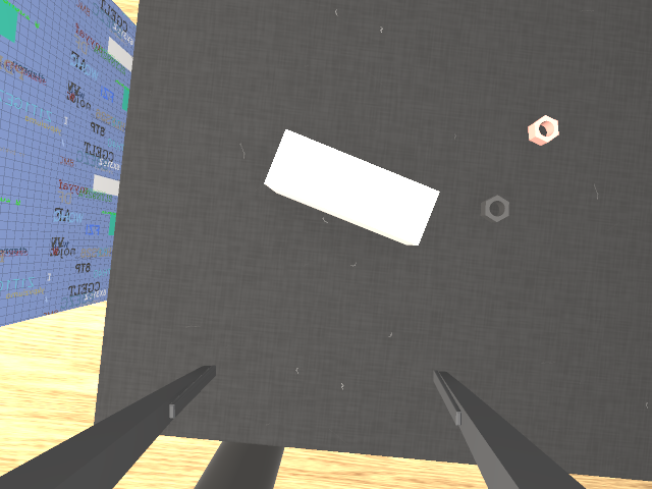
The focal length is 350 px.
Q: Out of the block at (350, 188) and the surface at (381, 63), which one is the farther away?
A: surface at (381, 63)
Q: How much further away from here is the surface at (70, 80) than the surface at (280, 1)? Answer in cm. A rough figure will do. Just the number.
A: 36
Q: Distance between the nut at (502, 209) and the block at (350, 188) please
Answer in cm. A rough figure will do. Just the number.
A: 13
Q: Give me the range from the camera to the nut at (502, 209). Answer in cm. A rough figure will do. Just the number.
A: 28
